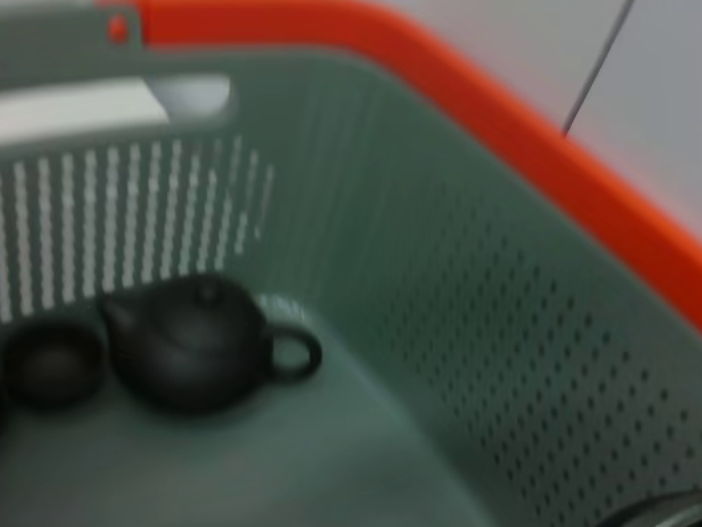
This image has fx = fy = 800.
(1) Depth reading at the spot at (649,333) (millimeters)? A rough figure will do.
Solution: approx. 309 mm
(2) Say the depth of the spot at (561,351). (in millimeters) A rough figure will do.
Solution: approx. 345 mm
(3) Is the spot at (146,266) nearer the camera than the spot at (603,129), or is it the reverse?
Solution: the spot at (603,129)
